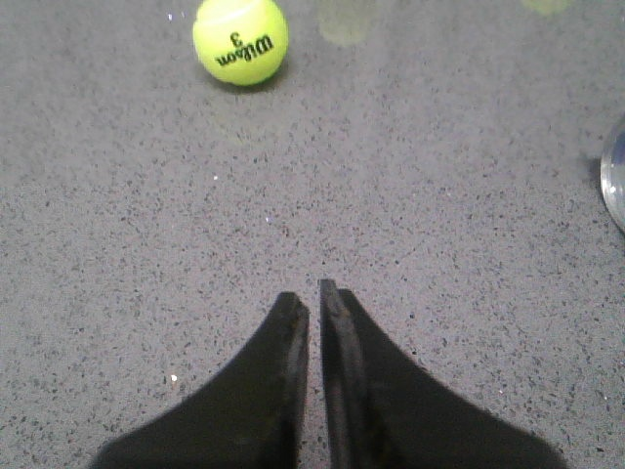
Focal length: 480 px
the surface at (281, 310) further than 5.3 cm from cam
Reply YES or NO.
YES
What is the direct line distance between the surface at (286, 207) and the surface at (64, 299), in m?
0.127
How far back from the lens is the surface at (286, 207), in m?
0.288
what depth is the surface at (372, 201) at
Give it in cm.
29.3
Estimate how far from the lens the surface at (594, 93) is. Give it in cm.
36.2
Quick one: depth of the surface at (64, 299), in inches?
9.8
